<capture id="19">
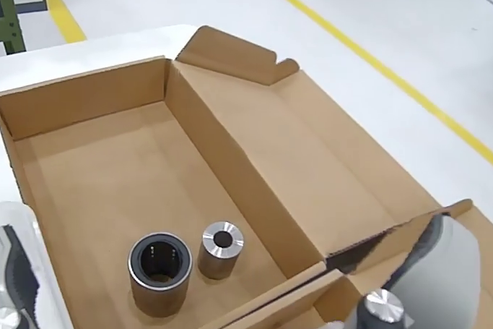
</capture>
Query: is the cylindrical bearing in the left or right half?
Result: left
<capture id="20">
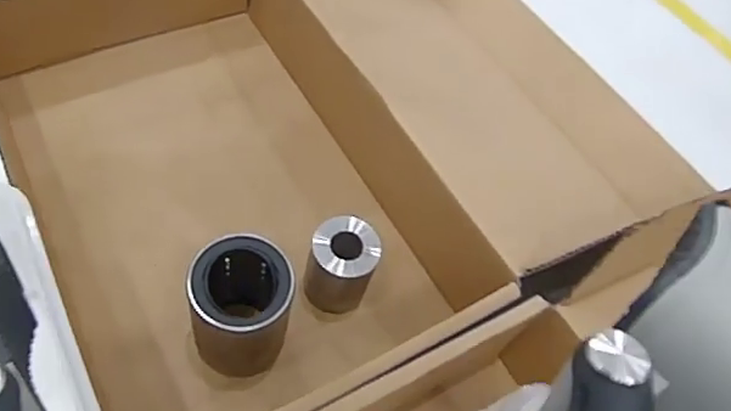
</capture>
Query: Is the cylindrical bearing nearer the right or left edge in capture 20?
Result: left
